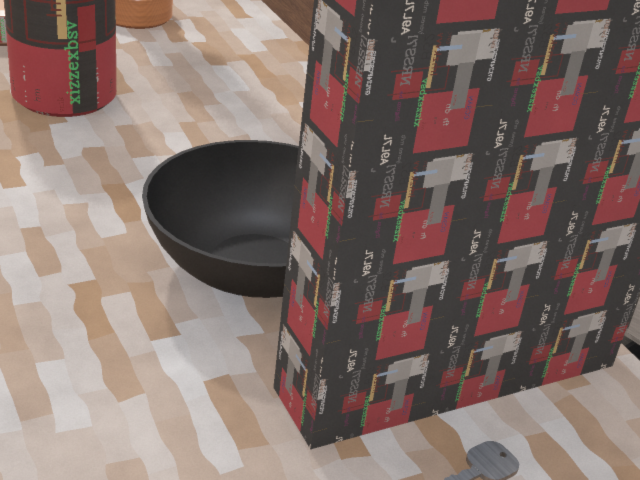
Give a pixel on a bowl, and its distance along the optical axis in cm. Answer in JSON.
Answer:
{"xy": [226, 213], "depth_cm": 69.1}

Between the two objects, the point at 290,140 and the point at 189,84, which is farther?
the point at 189,84

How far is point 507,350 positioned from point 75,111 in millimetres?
433

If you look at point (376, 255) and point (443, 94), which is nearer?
point (443, 94)

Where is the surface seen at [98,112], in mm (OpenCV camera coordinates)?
(-188, -108, 822)

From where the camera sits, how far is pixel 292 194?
699mm

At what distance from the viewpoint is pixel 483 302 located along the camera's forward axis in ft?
1.705

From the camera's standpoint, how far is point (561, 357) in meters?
0.581

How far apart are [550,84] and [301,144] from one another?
121mm

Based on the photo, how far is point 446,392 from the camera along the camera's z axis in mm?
550

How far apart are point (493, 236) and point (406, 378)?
0.094 metres

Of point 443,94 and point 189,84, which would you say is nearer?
point 443,94

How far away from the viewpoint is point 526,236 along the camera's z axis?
1.656 ft

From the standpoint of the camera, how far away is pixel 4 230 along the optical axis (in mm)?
665

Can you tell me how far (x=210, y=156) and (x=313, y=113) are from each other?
0.245m

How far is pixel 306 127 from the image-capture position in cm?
46.2

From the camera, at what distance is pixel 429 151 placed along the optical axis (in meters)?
0.442

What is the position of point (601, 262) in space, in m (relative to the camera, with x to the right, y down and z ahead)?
(0.159, 0.013, 0.546)
